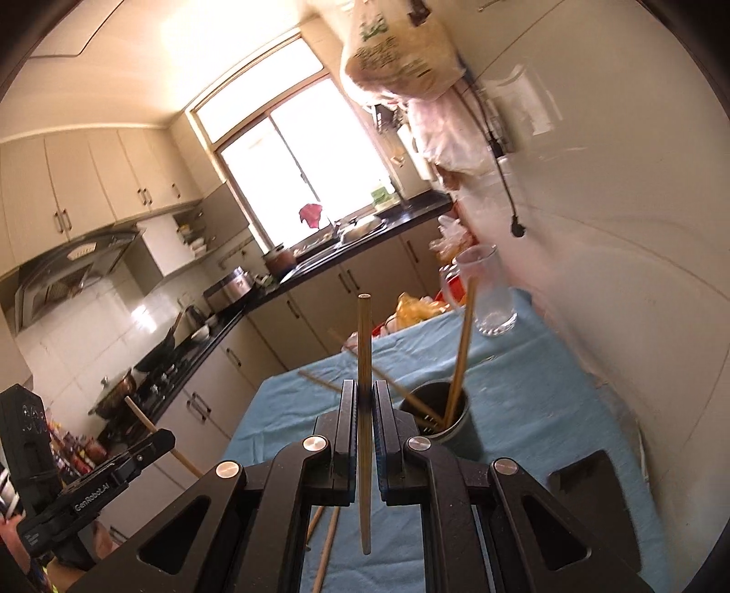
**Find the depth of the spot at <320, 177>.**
Approx. 1924 millimeters.

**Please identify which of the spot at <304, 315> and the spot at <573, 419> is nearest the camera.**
The spot at <573, 419>.

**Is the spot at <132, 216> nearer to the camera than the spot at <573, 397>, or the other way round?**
The spot at <573, 397>.

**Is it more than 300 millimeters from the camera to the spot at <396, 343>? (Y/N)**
Y.

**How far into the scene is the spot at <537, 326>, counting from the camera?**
Approx. 423 millimeters.

